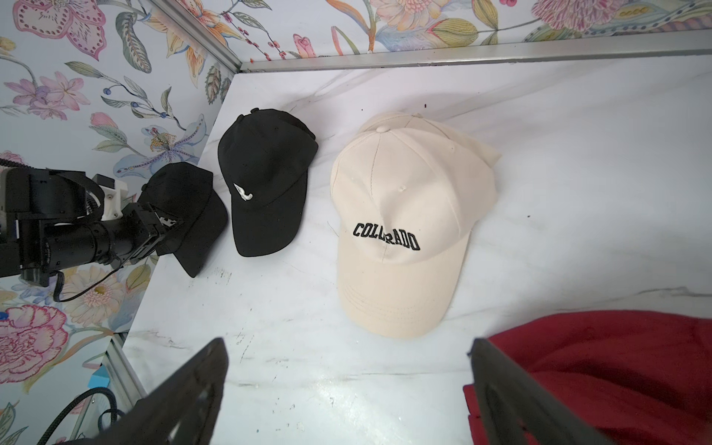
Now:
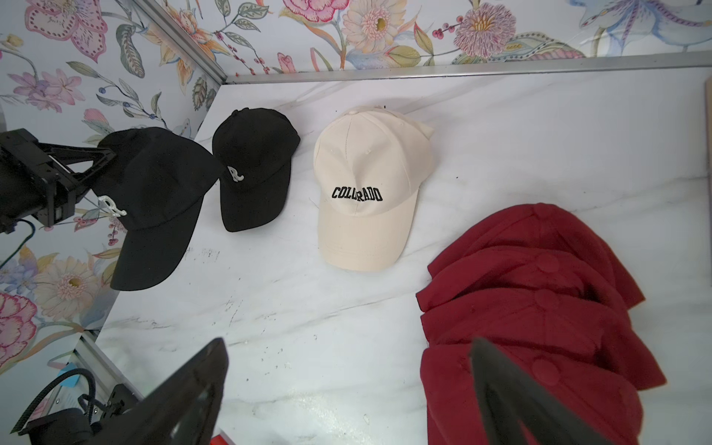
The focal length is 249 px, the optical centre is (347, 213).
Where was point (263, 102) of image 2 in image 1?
[277, 97]
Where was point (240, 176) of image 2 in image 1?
[248, 194]
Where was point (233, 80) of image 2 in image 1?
[247, 67]
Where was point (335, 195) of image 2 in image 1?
[357, 232]
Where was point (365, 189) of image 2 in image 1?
[396, 231]
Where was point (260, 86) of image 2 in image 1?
[276, 76]
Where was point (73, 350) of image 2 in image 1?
[105, 352]
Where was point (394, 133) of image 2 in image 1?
[441, 164]
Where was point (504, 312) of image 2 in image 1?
out of view
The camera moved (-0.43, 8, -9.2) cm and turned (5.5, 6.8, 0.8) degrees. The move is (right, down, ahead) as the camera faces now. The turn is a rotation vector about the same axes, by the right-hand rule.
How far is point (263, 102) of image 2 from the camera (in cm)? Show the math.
Match in image 1: (277, 97)
Lens distortion: small, but non-square pixels can throw off triangulation
Depth by eye ≈ 63.6 cm
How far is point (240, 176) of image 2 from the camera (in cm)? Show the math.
Match in image 1: (248, 194)
Lens distortion: small
Without the rotation = (248, 194) rotated by (-5.5, -6.8, -0.8) degrees = (212, 219)
Disparity in y = 219 − 176 = 43 px
Pixels from centre = 219 − 213 = 6 px
Depth = (focal length × move down − pixels from centre × move ahead) ÷ disparity = (249 × 8 − 6 × (-9.2)) ÷ 43 = (1992 − (-55.2)) ÷ 43 = 2047.2 ÷ 43 = 47.6 cm
